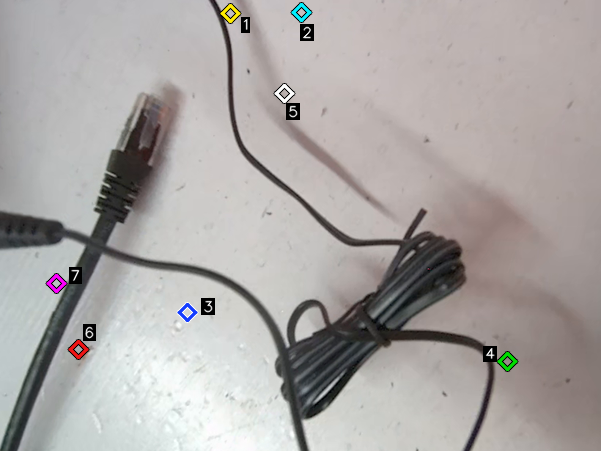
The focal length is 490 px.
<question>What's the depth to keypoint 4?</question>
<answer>147 mm.</answer>
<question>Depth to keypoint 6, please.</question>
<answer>193 mm.</answer>
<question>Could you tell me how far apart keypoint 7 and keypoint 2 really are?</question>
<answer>133 mm.</answer>
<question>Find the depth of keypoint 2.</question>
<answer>176 mm.</answer>
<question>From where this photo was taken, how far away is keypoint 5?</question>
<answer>175 mm.</answer>
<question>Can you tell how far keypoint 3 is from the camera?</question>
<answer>180 mm.</answer>
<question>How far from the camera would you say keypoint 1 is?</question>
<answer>184 mm.</answer>
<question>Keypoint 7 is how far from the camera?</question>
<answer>198 mm.</answer>
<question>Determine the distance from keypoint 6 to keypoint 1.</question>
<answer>131 mm.</answer>
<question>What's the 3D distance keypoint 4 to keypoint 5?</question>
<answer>111 mm.</answer>
